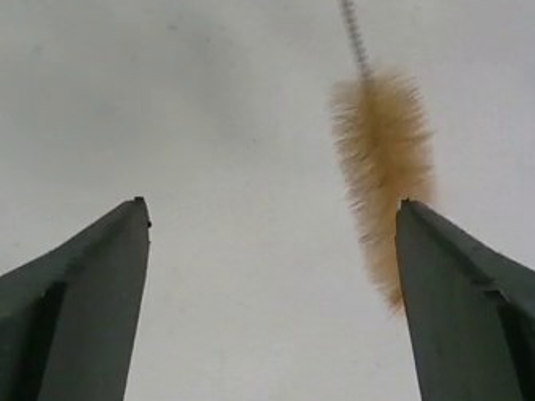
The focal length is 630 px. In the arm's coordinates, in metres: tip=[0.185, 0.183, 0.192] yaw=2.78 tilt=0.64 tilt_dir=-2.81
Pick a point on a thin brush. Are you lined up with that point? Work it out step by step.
Thin brush: pixel (380, 123)
Where the gripper would land if lowered vertically: (81, 20)
Offset right in the picture ~ 0.038 m
Offset up in the picture ~ 0.011 m, ignoring height (the point only appears below the landing spot because of the viewpoint)
Picture right, in the arm's axes = (cos(yaw), sin(yaw)) = (cos(2.78), sin(2.78)) = (-0.935, 0.354)
Picture up, in the arm's axes = (-sin(yaw), cos(yaw)) = (-0.354, -0.935)
Move = offset right * picture right + offset up * picture up = 0.038 * (-0.935, 0.354) + 0.011 * (-0.354, -0.935) = (-0.039, 0.003) m
New position = tip + move = (0.185, 0.183) + (-0.039, 0.003) = (0.146, 0.186) m
Length of the move = sqrt((-0.039)**2 + 0.003**2) = 0.039 m
Lined up (within 0.02 m)? 0.039 >= 0.02, so no
